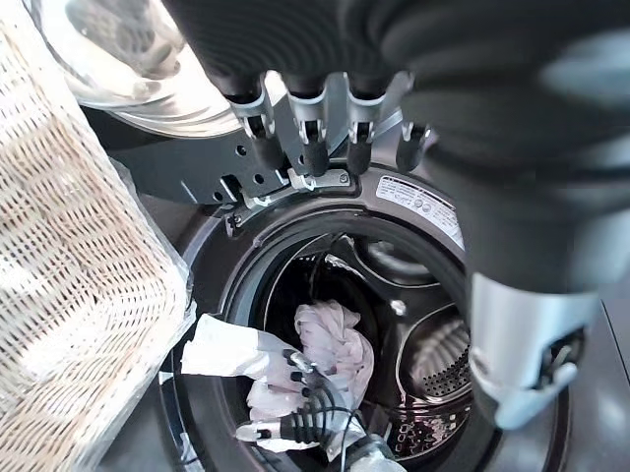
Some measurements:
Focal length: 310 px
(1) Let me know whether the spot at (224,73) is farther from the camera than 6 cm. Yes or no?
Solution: yes
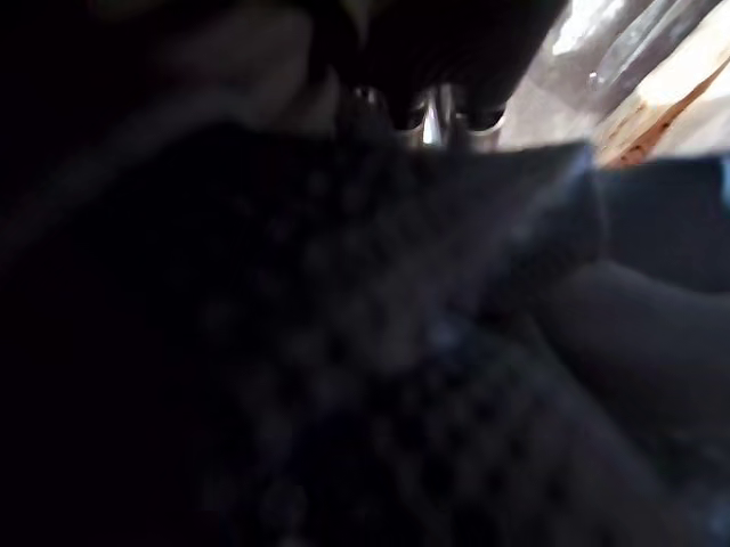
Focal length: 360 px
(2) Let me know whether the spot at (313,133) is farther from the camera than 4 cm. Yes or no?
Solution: yes
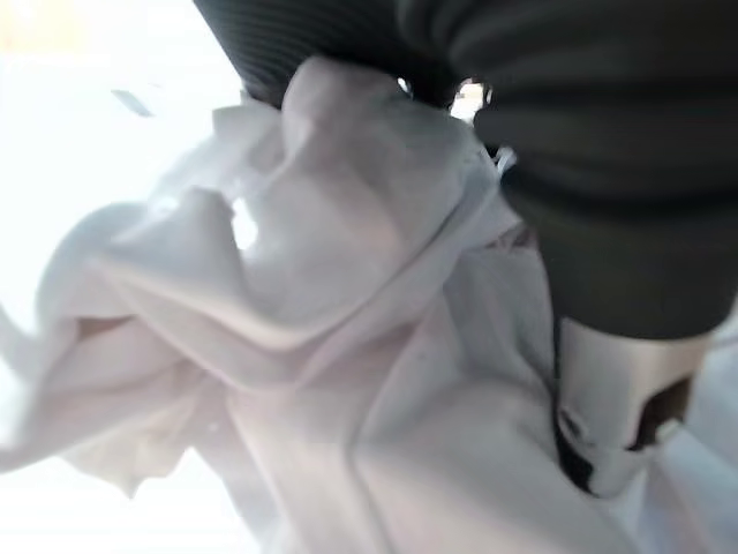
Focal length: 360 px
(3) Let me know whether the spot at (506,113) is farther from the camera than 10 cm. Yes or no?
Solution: no
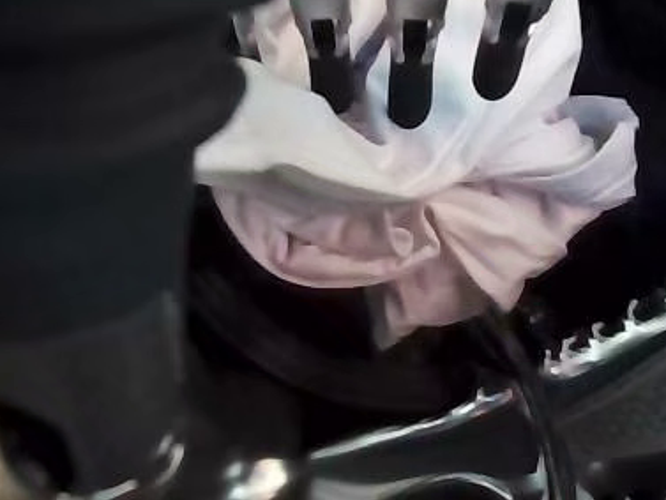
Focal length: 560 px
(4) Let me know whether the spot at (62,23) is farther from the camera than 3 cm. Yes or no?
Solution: yes
